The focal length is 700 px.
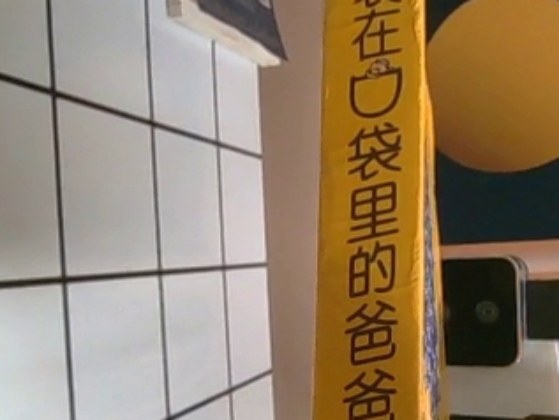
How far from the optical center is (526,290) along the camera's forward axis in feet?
0.822

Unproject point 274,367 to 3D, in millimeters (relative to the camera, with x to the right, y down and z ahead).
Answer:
(-5, 149, 653)

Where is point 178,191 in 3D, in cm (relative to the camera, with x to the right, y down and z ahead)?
(-7.1, -1.2, 51.3)

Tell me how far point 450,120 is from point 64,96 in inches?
16.17

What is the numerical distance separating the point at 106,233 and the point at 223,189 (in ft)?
0.552

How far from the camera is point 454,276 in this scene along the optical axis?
0.840 feet

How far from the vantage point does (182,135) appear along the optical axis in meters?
0.523

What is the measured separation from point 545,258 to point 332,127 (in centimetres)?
61.9

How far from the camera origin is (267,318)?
0.651 metres

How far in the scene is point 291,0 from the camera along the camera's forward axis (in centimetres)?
74.8

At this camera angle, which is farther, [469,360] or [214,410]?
[214,410]

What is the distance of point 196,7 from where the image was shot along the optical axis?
0.531 metres

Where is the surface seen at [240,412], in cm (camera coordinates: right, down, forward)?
(-3.3, 17.0, 58.1)

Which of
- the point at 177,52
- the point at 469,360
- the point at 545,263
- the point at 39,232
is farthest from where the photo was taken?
the point at 545,263

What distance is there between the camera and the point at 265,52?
2.124ft

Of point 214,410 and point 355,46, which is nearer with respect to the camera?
point 355,46

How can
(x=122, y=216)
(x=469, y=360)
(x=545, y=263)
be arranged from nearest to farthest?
1. (x=469, y=360)
2. (x=122, y=216)
3. (x=545, y=263)

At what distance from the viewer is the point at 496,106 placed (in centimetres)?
67.9

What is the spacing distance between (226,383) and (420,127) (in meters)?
0.497

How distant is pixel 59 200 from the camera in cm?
38.9

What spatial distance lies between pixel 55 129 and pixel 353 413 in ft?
1.124

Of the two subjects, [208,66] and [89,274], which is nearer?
[89,274]

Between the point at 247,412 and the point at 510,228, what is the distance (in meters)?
0.307
